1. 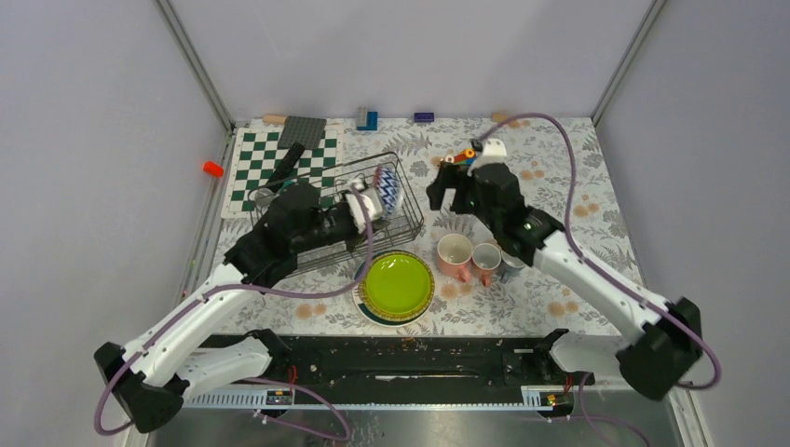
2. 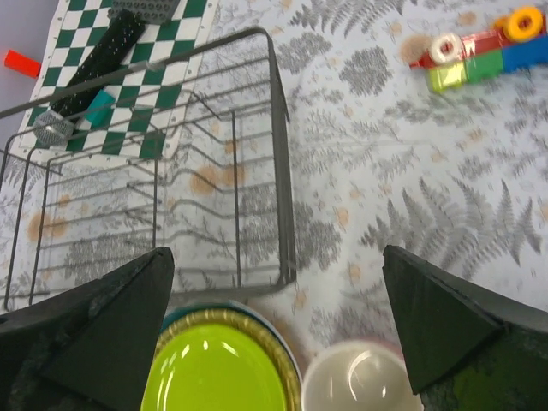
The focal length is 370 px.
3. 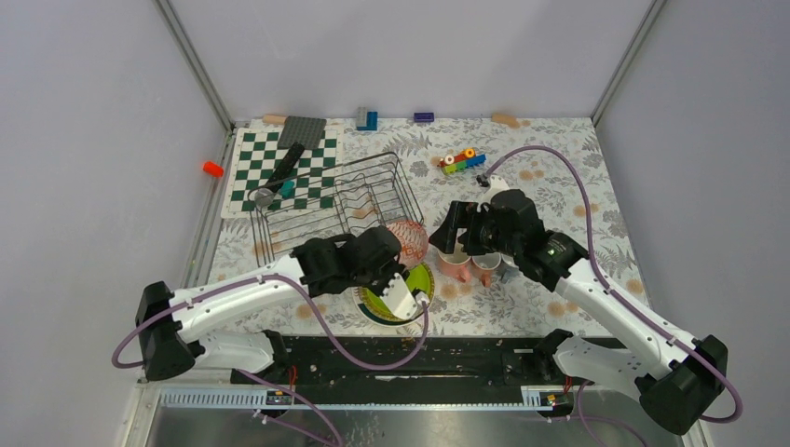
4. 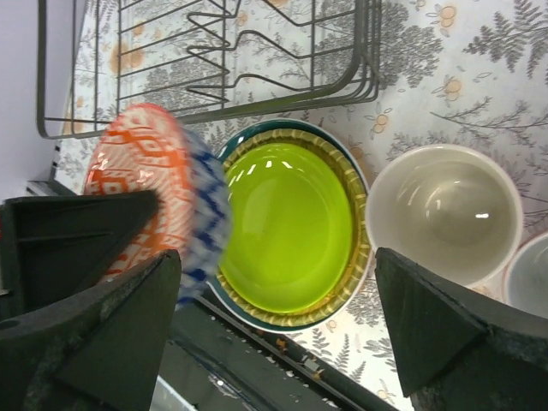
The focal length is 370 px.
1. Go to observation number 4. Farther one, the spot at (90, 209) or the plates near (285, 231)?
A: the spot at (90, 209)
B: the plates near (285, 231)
B
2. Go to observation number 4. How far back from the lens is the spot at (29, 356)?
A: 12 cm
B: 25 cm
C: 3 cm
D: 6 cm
D
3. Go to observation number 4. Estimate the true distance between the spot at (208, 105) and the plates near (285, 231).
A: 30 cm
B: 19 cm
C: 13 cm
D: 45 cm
B
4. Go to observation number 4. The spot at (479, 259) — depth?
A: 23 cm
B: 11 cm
A
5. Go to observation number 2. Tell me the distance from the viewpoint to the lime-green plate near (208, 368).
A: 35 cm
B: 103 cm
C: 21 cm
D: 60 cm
A
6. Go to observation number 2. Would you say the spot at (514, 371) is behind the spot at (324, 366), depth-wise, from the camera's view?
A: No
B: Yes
A
